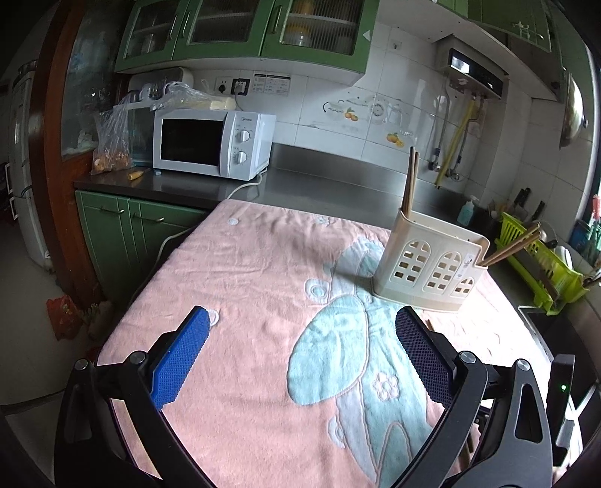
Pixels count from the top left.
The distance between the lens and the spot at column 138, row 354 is 62mm.
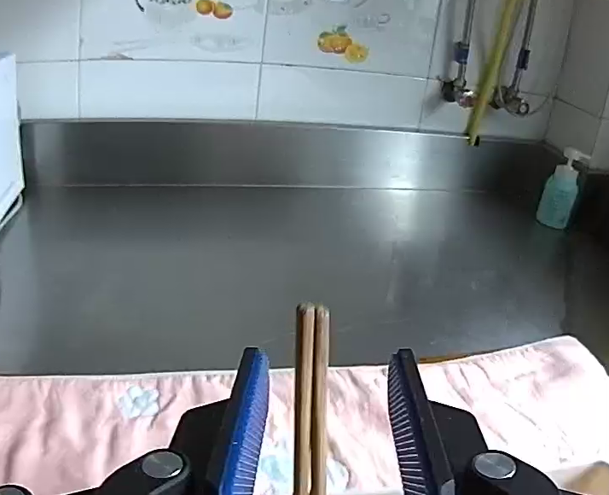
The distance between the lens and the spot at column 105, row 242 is 741mm.
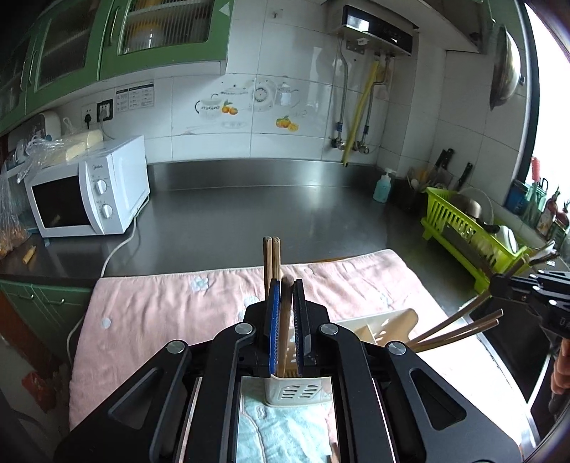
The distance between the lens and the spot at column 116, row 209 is 479mm.
